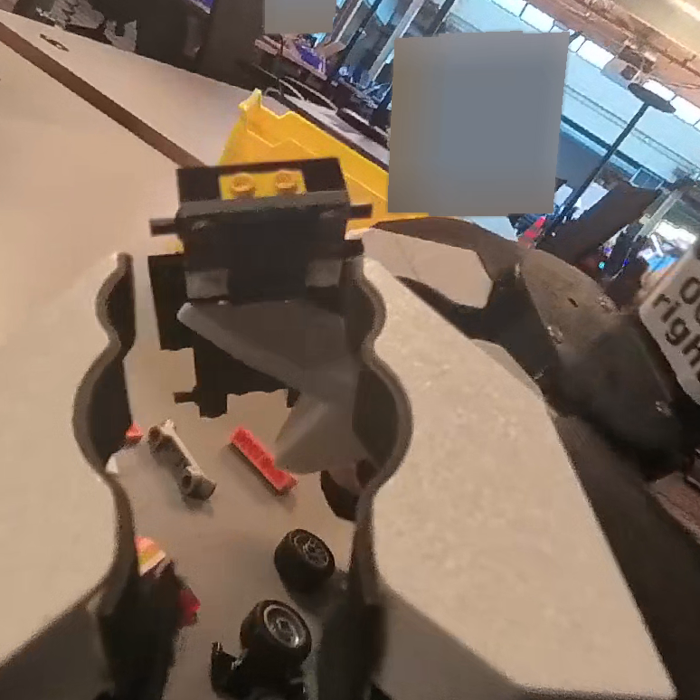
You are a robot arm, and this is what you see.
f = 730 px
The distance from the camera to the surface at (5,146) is 44.0 cm.
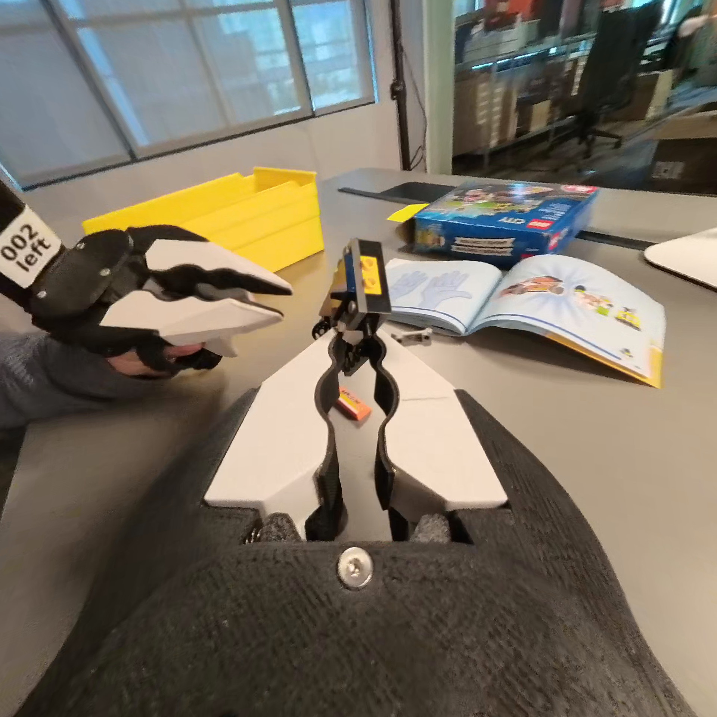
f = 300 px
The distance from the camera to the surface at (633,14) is 225.9 cm.
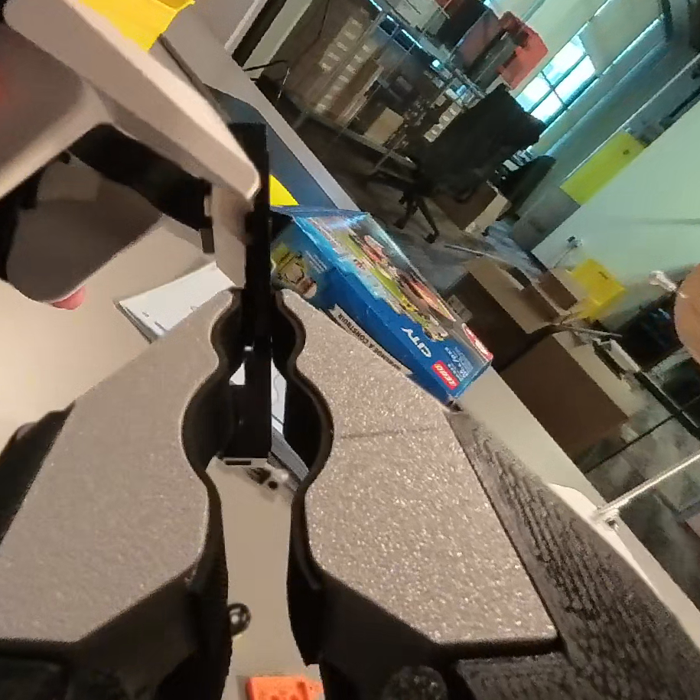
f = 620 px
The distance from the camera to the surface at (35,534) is 7.1 cm.
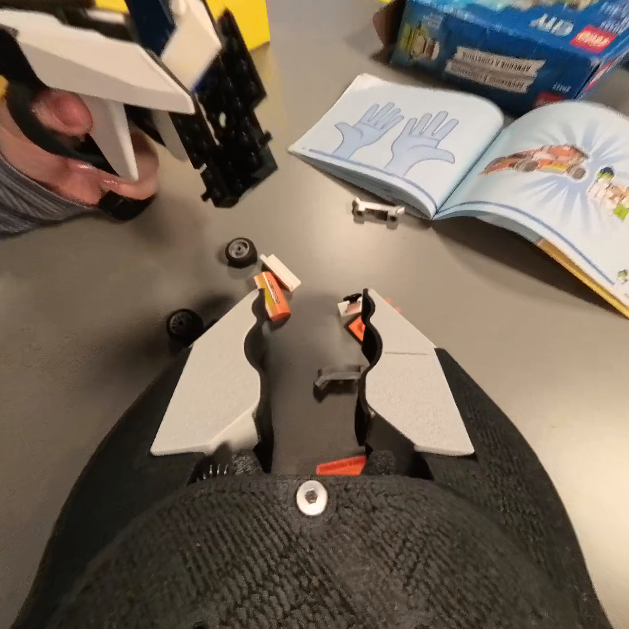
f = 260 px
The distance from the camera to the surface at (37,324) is 18.8 cm.
